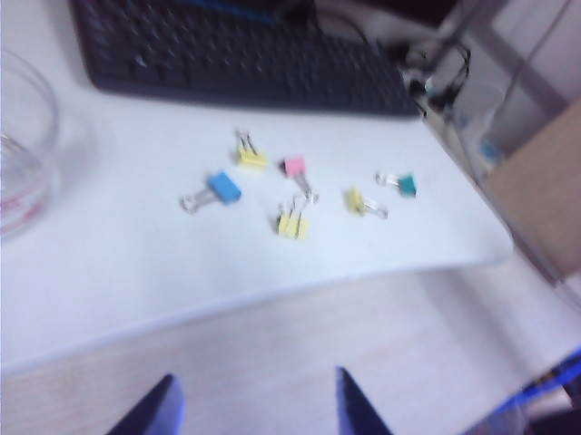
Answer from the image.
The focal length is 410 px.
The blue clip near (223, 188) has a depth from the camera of 12.7 in.
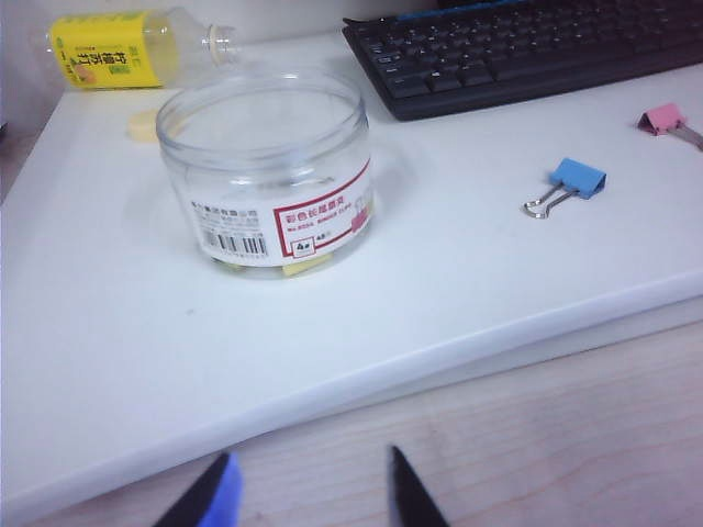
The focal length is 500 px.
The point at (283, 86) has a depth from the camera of 10.2 in.
